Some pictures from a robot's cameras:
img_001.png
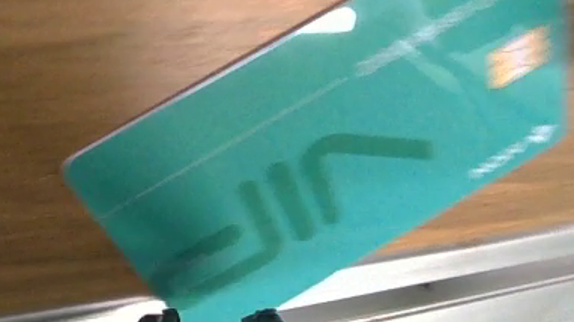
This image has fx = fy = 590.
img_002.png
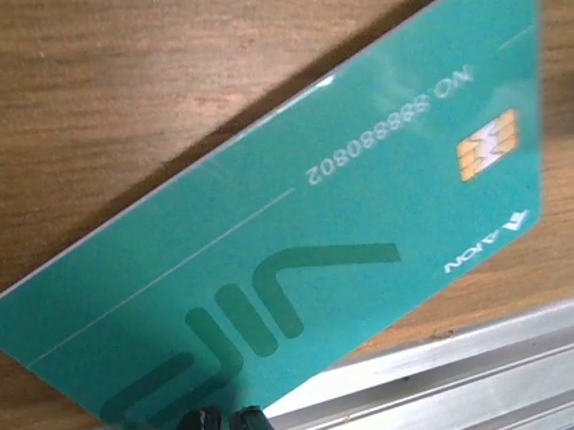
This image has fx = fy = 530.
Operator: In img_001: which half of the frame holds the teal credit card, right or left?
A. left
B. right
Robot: B.
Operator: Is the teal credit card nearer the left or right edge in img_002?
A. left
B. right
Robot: B.
